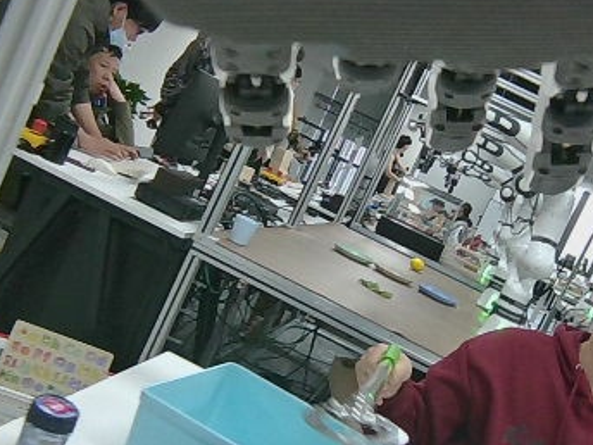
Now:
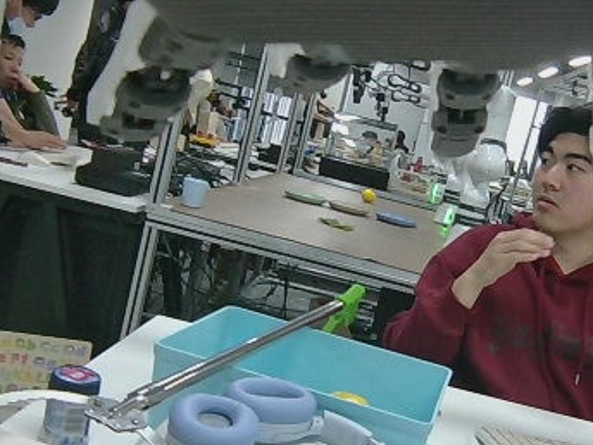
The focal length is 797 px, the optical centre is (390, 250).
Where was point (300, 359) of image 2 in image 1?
[286, 434]
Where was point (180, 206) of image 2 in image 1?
[226, 240]
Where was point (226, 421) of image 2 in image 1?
out of view
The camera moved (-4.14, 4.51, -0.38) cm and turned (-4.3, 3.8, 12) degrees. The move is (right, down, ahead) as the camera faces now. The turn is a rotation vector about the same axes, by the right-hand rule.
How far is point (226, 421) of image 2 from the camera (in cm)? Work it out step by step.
Same point in image 1: out of view, so can't triangulate
Depth by eye ≈ 73.4 cm
